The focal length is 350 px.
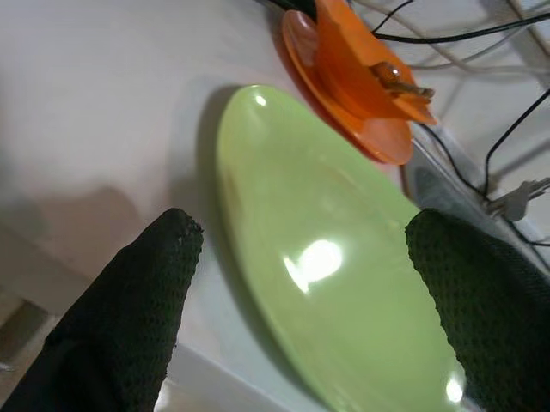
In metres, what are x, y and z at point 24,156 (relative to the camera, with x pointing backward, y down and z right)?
(-0.129, -0.021, -0.096)

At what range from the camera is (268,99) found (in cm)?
24.5

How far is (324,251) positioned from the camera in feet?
0.702

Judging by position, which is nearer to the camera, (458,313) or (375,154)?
(458,313)

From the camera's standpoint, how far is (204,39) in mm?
265

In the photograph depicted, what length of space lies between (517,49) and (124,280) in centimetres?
64.0

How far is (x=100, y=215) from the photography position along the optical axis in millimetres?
137

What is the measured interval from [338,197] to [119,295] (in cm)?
21.6

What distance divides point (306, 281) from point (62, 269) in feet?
0.370

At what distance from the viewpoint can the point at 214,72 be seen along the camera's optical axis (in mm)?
248

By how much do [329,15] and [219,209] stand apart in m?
0.246

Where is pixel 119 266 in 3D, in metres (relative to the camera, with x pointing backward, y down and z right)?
(-0.071, 0.012, -0.033)

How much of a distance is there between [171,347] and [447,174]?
58.0 centimetres

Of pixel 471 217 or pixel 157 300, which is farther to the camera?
pixel 471 217

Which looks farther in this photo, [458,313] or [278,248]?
[278,248]

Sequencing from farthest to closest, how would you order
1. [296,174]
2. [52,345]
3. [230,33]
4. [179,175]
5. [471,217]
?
[471,217]
[230,33]
[296,174]
[179,175]
[52,345]

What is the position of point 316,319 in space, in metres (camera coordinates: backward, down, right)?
(-0.173, 0.055, 0.019)

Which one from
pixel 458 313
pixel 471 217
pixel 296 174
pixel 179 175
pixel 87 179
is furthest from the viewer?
pixel 471 217

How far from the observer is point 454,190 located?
56.2 centimetres

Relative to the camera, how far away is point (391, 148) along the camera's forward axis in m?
0.413

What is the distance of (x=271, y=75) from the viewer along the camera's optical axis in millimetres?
313

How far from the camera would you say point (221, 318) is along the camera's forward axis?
14.7 cm

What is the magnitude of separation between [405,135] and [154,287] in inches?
17.90
